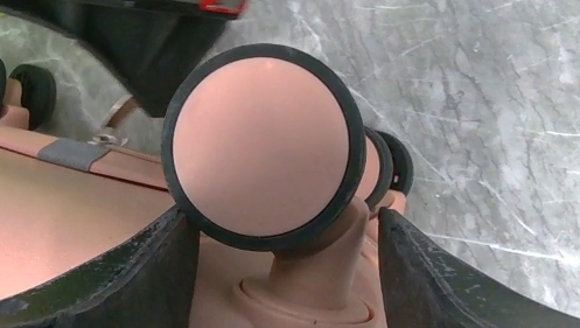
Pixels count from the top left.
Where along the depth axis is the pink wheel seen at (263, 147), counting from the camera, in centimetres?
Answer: 12.9 centimetres
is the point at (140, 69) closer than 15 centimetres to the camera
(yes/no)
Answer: No
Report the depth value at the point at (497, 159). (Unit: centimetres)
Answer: 30.9 centimetres
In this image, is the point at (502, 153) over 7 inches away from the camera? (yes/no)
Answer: Yes
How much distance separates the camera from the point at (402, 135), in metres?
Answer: 0.327 metres
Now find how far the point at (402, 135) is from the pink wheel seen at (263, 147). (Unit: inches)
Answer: 8.4 inches
